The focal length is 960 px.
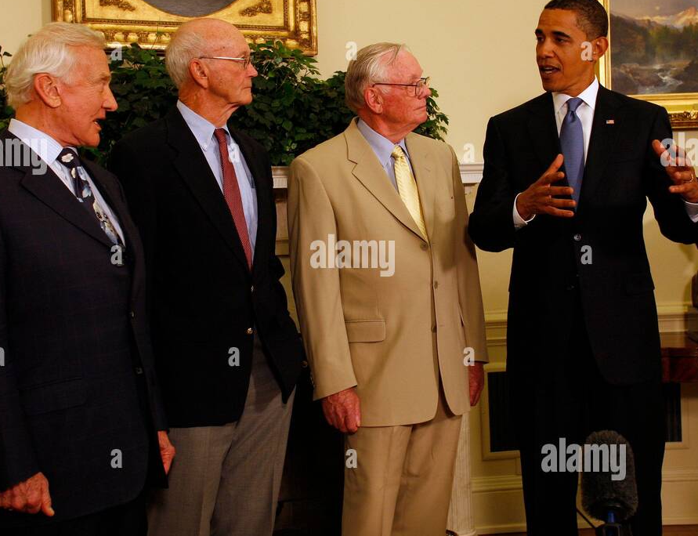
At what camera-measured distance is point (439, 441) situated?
2.95 metres

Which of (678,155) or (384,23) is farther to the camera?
(384,23)

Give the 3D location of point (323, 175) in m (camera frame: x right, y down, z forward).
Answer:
(-0.08, -0.28, 2.92)

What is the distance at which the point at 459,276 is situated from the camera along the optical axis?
3.03 meters

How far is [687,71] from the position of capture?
4750 mm

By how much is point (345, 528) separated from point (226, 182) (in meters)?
1.10

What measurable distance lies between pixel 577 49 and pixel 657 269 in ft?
7.48

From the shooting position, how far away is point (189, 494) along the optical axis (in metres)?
2.66

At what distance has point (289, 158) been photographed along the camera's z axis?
400 cm

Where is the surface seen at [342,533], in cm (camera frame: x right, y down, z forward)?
(-2, 80, 288)

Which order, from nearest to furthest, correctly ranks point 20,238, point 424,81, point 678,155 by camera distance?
point 20,238, point 678,155, point 424,81

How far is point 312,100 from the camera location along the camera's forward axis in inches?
159

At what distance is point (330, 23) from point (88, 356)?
2.92 meters

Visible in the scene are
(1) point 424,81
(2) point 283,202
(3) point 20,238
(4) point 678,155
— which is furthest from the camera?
(2) point 283,202

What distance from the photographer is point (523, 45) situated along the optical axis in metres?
4.81

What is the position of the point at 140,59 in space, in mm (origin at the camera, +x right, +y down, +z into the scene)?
(-850, -851, 3960)

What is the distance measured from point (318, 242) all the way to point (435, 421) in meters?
0.66

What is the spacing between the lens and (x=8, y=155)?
7.11 ft

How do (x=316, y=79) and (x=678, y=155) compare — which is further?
(x=316, y=79)

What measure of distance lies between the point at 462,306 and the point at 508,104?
2034 mm

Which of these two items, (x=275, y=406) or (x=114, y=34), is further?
(x=114, y=34)

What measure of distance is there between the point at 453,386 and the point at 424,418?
0.48 ft

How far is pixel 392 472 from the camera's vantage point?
2885 millimetres
